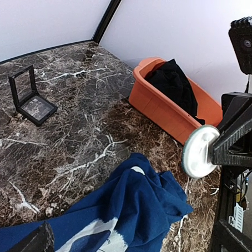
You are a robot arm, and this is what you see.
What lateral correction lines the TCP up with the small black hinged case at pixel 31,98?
That's 22.9 cm to the left.
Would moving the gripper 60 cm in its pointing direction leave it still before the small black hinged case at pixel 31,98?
no
